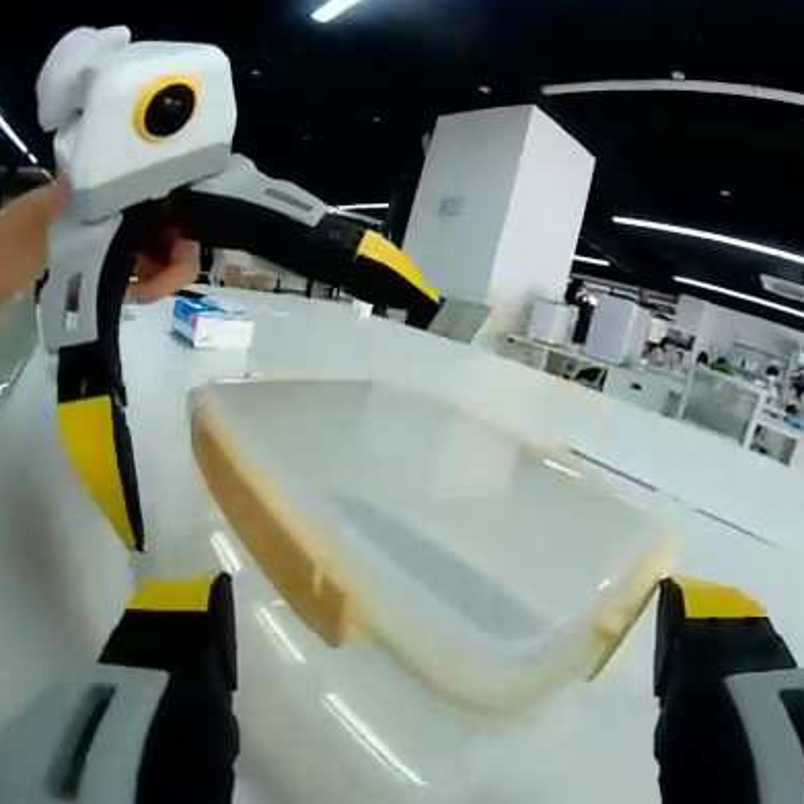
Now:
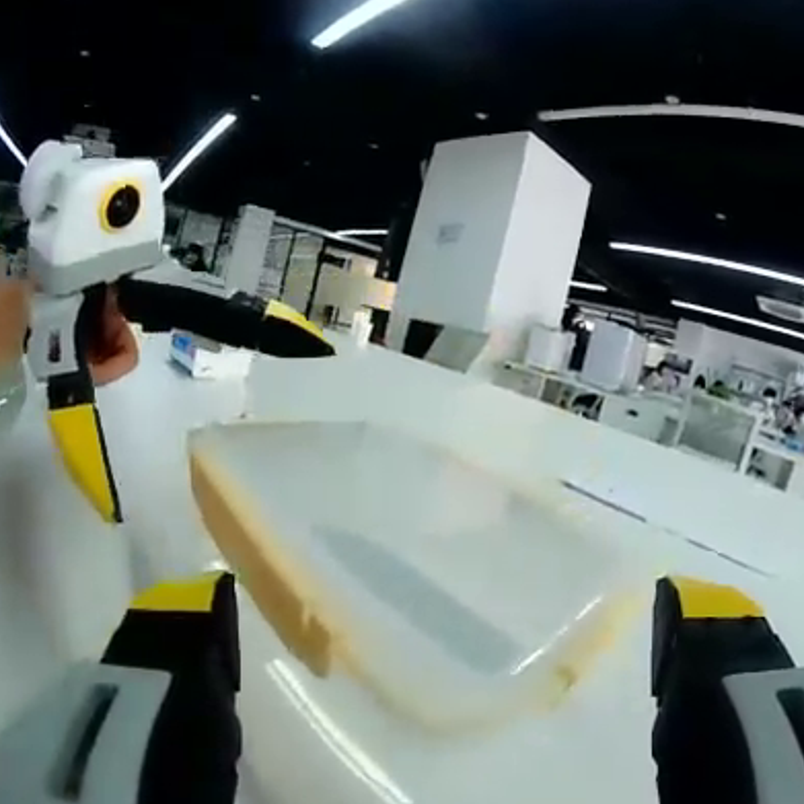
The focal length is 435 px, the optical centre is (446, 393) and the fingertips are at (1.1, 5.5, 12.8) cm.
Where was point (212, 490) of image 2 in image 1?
[217, 448]
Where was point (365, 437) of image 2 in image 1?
[373, 398]
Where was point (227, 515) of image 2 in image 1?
[232, 474]
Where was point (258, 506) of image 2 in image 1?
[266, 465]
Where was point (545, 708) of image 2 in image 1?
[581, 674]
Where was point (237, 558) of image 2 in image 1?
[243, 520]
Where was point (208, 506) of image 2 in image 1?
[212, 467]
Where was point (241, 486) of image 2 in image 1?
[248, 444]
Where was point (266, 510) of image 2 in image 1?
[274, 469]
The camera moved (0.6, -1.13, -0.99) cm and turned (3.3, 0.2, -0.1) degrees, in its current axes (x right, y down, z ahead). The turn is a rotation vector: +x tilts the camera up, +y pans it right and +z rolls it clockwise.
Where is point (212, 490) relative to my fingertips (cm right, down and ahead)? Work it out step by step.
Match in image 1: (217, 448)
Lens distortion: too large to triangulate
Depth by eye ≈ 15.0 cm
Right of the camera ≈ -9.2 cm
Down from the camera ≈ 3.8 cm
From the fingertips = (right, down, depth) − fingertips = (-9.2, 3.8, 15.0) − (1.1, 5.5, 12.8) = (-10.3, -1.7, 2.2) cm
Would closing now pinch that exact spot? no
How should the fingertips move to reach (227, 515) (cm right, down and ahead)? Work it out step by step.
Match in image 1: (232, 474)
Lens distortion: too large to triangulate
Depth by eye ≈ 14.0 cm
Right of the camera ≈ -8.0 cm
Down from the camera ≈ 4.5 cm
From the fingertips = (right, down, depth) − fingertips = (-8.0, 4.5, 14.0) − (1.1, 5.5, 12.8) = (-9.1, -1.0, 1.2) cm
Would closing now pinch that exact spot? no
